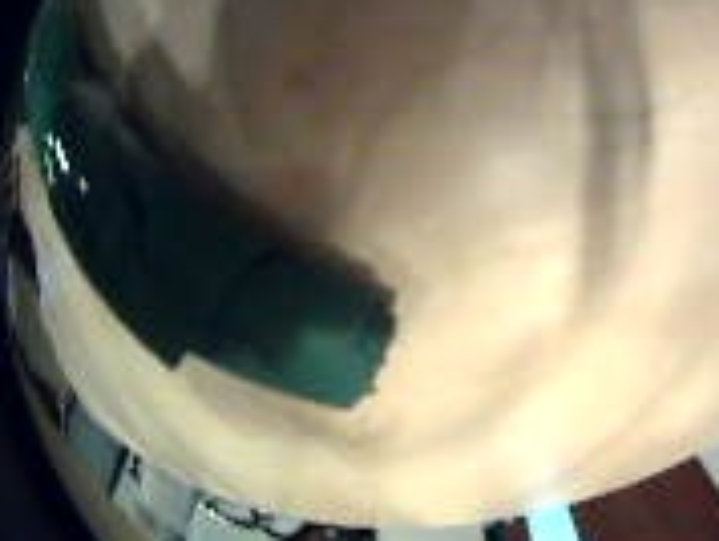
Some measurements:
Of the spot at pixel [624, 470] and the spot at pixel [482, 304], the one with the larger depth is the spot at pixel [624, 470].
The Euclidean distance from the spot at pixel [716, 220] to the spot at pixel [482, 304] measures 73 millimetres.
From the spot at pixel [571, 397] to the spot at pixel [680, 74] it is 109 millimetres.
